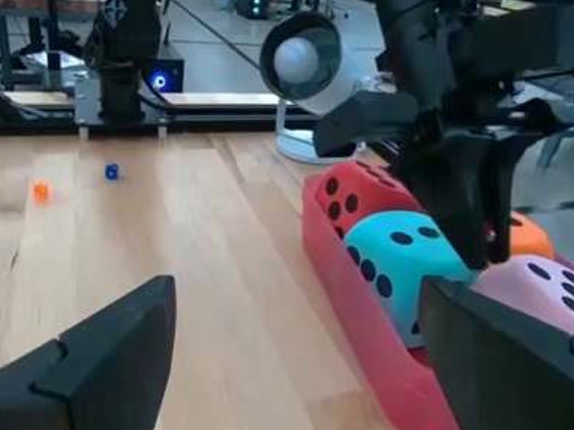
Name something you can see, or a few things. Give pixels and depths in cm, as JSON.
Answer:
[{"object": "small blue cube", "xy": [113, 173], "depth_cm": 55.5}, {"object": "green die", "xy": [403, 264], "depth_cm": 34.6}, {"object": "small orange cube", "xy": [39, 191], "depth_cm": 49.8}, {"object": "orange die", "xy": [526, 237], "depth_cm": 39.5}]

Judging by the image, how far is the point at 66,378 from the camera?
0.061m

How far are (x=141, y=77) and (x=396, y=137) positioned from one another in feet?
1.604

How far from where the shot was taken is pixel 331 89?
0.603m

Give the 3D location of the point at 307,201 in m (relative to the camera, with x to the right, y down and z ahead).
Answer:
(0.019, -0.013, 0.456)

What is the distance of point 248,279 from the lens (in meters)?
0.432

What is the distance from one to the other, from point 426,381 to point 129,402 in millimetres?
256

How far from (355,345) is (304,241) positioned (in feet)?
0.444

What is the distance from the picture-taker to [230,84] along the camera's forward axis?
337.1 cm

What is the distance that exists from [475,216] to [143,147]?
47.2cm

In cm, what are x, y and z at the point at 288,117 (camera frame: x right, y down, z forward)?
(0.1, -15.2, 76.1)

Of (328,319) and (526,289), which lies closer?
(526,289)

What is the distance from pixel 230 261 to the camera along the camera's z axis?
1.479 ft

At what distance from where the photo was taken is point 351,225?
416 mm

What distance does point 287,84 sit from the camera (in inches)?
24.37

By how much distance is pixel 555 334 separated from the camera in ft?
0.257

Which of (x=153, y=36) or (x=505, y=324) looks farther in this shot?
(x=153, y=36)

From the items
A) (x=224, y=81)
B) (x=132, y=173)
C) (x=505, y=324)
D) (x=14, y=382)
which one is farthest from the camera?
(x=224, y=81)
